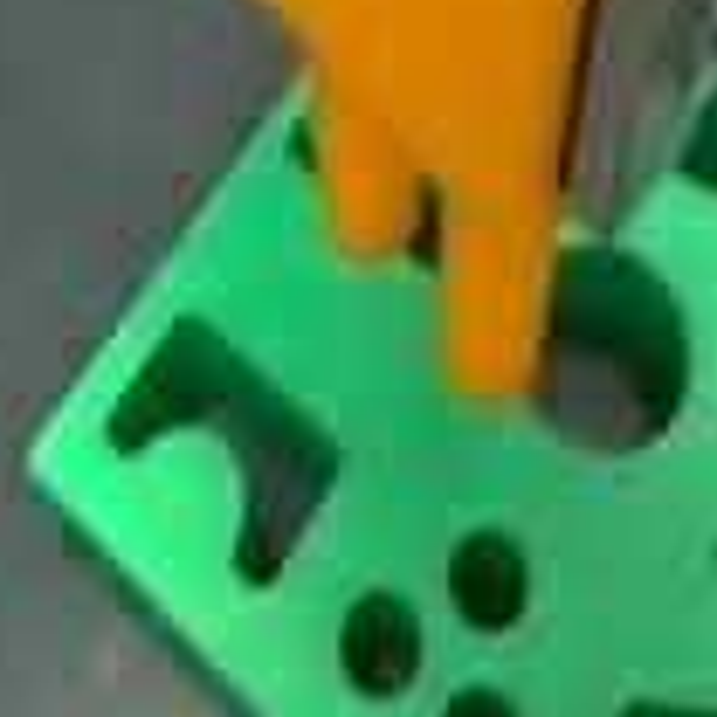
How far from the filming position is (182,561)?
0.982 feet

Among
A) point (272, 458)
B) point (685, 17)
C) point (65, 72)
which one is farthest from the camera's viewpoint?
point (65, 72)

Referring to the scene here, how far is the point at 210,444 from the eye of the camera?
1.019 feet

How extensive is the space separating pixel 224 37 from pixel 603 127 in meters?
0.314

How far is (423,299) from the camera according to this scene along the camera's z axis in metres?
0.324

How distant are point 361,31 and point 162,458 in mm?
176

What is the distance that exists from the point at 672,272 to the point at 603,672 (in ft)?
0.309

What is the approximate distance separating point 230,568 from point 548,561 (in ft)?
0.281

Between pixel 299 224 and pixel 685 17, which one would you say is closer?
pixel 685 17

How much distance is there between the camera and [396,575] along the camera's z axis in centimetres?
29.7

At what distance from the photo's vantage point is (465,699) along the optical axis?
0.964 ft

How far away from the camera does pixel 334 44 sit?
16.0 cm

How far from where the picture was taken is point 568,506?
302 mm

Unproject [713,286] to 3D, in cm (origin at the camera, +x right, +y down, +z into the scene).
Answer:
(10.7, -1.7, 32.4)

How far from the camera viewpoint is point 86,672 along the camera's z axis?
1.119 feet

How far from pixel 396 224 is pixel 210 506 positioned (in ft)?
0.376

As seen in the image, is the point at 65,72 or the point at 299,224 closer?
the point at 299,224

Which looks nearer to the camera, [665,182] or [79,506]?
[79,506]

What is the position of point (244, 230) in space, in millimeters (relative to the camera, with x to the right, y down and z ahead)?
(-35, -30, 334)

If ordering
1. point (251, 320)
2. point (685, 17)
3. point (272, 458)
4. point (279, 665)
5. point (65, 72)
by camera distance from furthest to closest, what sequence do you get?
point (65, 72), point (272, 458), point (251, 320), point (279, 665), point (685, 17)

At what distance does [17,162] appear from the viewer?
40.5 centimetres

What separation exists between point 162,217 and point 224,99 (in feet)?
0.147

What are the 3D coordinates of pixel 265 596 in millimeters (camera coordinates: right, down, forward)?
(-25, 47, 296)
